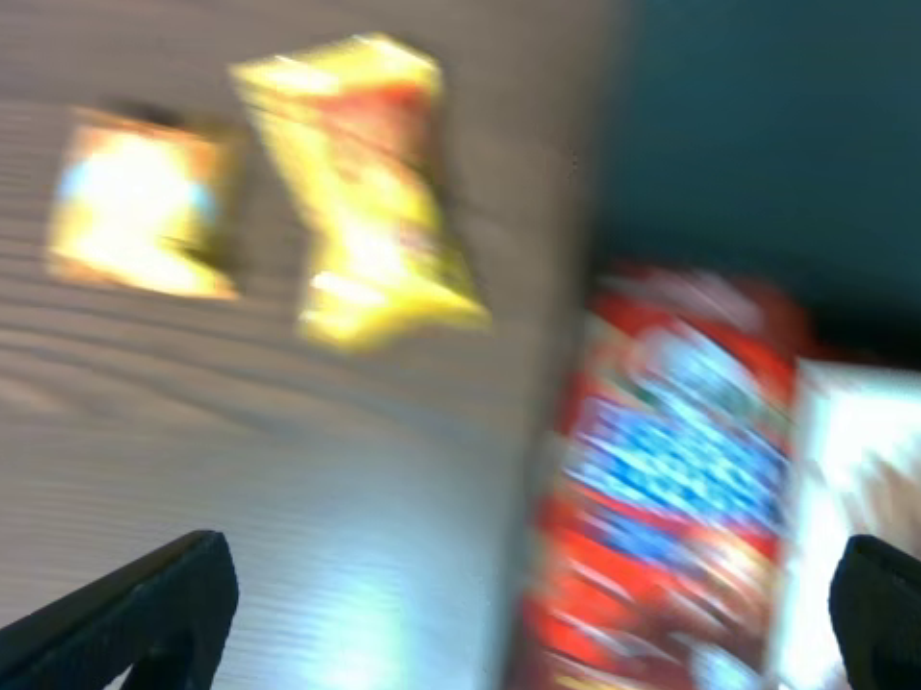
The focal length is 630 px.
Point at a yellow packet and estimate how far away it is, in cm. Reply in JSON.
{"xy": [149, 173], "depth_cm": 25.6}
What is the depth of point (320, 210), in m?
0.251
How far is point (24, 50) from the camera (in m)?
0.289
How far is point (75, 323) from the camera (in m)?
0.280
